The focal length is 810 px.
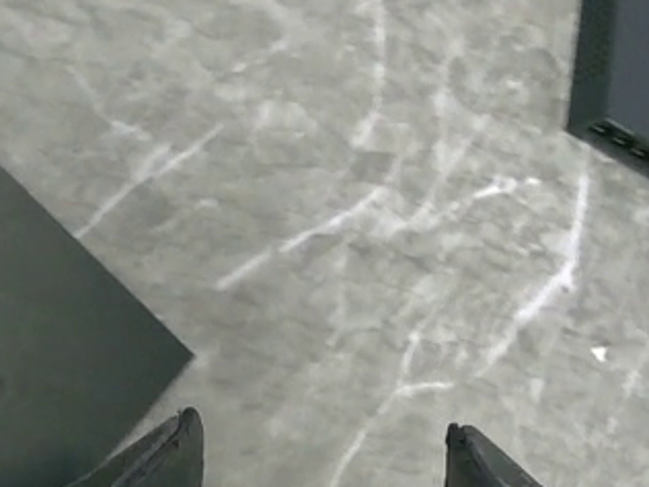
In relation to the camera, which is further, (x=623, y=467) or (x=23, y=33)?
(x=623, y=467)

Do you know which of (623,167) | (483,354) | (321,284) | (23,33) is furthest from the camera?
(623,167)

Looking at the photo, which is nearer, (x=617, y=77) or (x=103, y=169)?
(x=103, y=169)

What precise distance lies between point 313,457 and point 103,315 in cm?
9.8

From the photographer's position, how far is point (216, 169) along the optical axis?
0.286 metres

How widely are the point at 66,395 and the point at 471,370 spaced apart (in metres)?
0.173

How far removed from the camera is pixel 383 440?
0.991 feet

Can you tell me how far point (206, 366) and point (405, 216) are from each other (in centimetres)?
10.6

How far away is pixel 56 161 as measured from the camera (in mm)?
257

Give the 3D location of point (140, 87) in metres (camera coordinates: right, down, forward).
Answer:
(-0.061, -0.051, 0.276)

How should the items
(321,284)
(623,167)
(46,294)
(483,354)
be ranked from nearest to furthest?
1. (46,294)
2. (321,284)
3. (483,354)
4. (623,167)

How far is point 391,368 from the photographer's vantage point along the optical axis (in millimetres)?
310

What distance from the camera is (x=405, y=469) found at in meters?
0.306

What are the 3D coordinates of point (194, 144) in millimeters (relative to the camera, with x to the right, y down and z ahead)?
(-44, -33, 283)

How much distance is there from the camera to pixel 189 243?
276 millimetres

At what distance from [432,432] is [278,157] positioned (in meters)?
0.123

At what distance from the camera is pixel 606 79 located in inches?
14.68

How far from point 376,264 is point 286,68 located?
8.0cm

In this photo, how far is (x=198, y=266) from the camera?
27.6cm

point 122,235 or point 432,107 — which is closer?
point 122,235

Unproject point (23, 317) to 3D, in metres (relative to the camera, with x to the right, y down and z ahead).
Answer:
(-0.081, 0.020, 0.219)

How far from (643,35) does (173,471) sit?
34.5 cm

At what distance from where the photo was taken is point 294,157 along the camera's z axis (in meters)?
0.304
